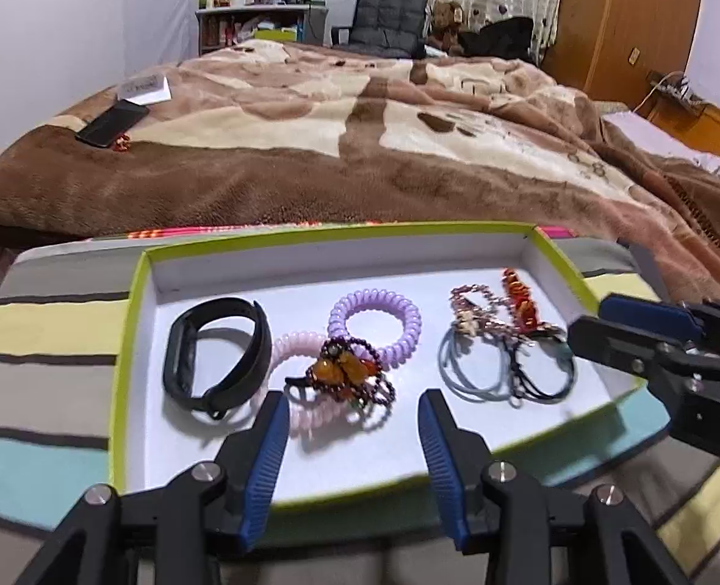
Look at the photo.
<question>From the camera, how far is the white box located at <147, 88>, in mm?</question>
<answer>Depth: 616 millimetres.</answer>
<question>How far back from the lens is the brown blanket located at <357, 141>, in mm?</question>
<answer>Looks like 588 millimetres.</answer>
<question>Find out if the phone located at <112, 122> is farther than 300 millimetres from the camera</question>
<answer>Yes</answer>
<question>Estimate depth: point <106, 68>. [mm]</question>
<answer>1188 millimetres or so.</answer>
<question>What's the depth to point <237, 338>, in mm?</question>
<answer>The camera is 197 millimetres from point <237, 338>.</answer>
<question>Distance of point <173, 200> from camera < 270 millimetres?</question>
<answer>No</answer>
